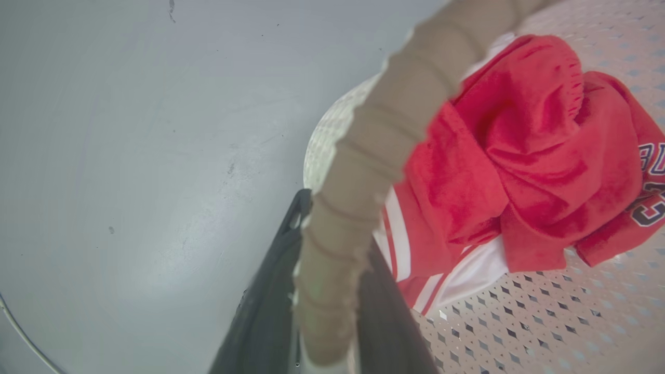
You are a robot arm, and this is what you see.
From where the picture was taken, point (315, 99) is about 0.437 metres away.
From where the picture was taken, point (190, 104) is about 0.419 metres away.
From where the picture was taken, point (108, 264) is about 0.422 metres away.
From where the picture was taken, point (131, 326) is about 0.438 metres away.
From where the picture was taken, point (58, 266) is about 0.410 metres away.
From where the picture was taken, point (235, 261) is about 0.444 metres away.
